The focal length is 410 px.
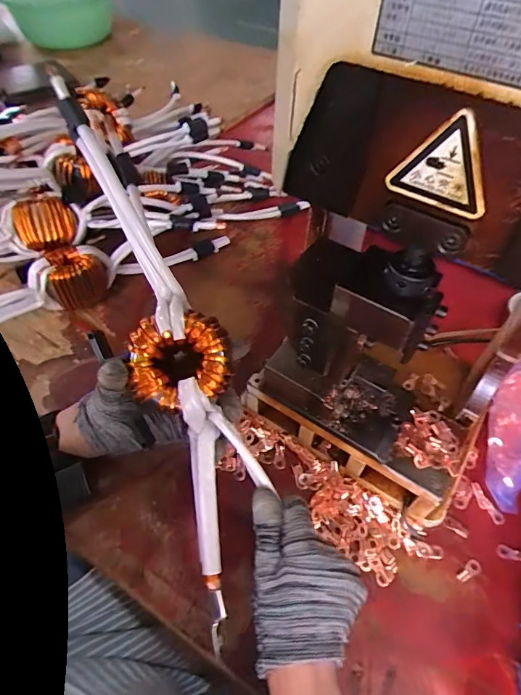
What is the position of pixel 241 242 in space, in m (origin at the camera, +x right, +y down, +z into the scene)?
(-0.030, -0.169, 0.663)

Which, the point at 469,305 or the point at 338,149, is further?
the point at 469,305

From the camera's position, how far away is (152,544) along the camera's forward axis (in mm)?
378

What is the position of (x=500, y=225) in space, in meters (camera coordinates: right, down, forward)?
(0.113, -0.057, 0.194)

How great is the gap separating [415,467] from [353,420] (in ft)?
0.219

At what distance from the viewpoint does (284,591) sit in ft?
0.884

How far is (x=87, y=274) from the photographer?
20.97 inches

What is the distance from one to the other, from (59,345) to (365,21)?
19.02 inches

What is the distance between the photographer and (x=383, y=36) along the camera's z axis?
159 millimetres

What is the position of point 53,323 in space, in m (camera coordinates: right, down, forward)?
(-0.276, -0.031, 0.547)

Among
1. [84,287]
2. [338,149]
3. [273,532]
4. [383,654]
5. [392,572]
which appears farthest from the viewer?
[84,287]

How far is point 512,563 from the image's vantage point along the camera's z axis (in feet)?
1.228

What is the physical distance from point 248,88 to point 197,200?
66.8 cm

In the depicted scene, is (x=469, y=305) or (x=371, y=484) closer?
(x=371, y=484)

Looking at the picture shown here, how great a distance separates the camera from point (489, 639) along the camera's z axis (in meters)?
0.338

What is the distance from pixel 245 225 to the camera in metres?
0.683

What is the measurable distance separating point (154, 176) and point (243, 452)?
1.577 feet

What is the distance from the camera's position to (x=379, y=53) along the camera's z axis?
164mm

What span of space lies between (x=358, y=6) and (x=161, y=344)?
22.5cm

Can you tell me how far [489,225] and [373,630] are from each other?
0.326 m

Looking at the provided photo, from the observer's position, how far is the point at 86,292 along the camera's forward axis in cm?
54.1

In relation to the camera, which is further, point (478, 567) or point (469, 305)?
point (469, 305)

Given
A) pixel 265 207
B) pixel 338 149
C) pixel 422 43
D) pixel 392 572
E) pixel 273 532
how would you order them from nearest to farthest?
1. pixel 422 43
2. pixel 338 149
3. pixel 273 532
4. pixel 392 572
5. pixel 265 207
